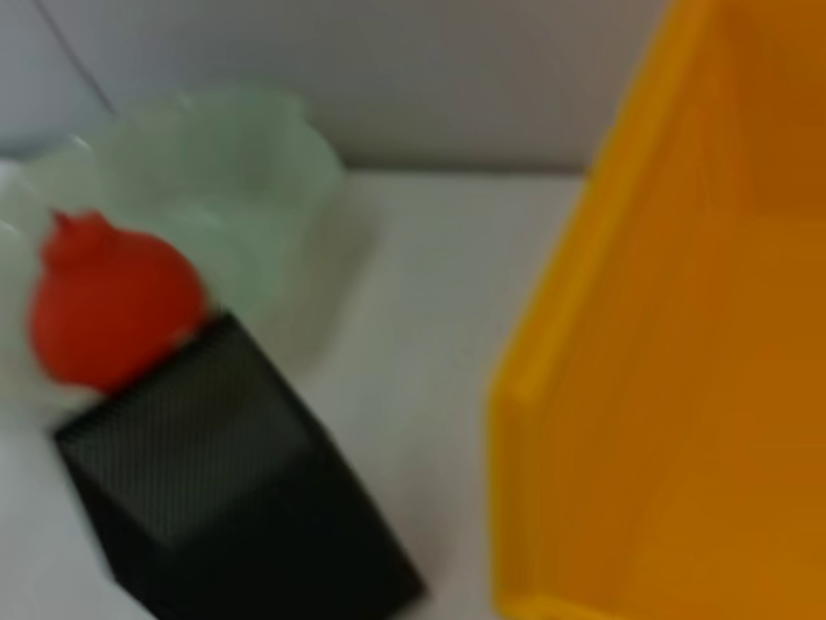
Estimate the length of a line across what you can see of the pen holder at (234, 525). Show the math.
True span ~ 7.0 cm
Edge pixels: (130, 594), (335, 448)
Span in pixels = sqrt((335 - 130)**2 + (594 - 448)**2) = 252 px
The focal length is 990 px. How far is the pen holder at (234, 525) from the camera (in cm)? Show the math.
Depth = focal length * true span / span in pixels = 990 * 7.0 / 252 = 27.5 cm
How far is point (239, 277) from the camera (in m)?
0.506
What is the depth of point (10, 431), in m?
0.499
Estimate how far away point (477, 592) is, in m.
0.349
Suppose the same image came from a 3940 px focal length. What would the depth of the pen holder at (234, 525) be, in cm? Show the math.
Depth = focal length * true span / span in pixels = 3940 * 7.0 / 252 = 109.4 cm
